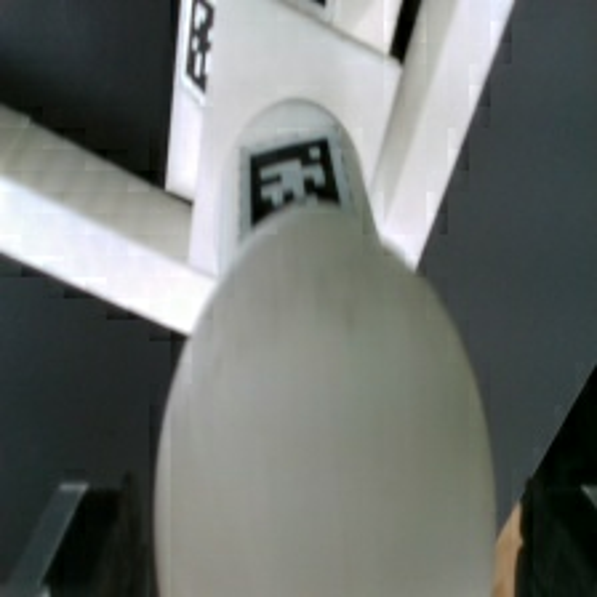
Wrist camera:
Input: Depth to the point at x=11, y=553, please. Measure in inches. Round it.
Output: The depth is 11 inches.
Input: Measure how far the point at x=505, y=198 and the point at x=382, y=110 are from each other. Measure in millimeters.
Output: roughly 116 millimeters
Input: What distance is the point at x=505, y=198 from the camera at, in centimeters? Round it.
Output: Looks like 21 centimeters.
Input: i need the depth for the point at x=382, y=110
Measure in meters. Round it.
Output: I'd say 0.13 meters.
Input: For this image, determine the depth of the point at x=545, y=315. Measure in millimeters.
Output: It's roughly 241 millimeters from the lens.
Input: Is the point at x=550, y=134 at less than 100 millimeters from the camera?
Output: Nope.
